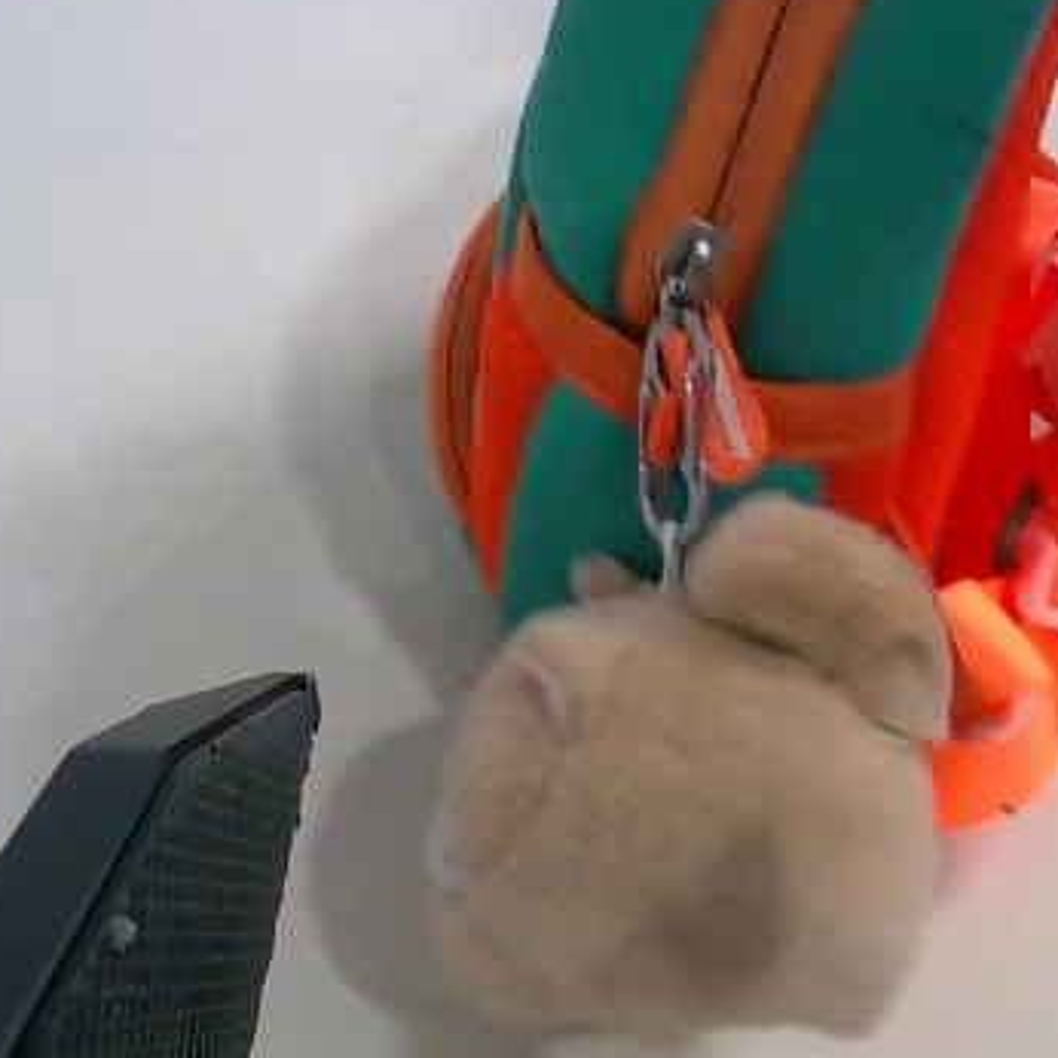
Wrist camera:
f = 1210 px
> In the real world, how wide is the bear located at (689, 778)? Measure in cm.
5.8 cm
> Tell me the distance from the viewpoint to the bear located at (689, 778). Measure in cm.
13.6 cm
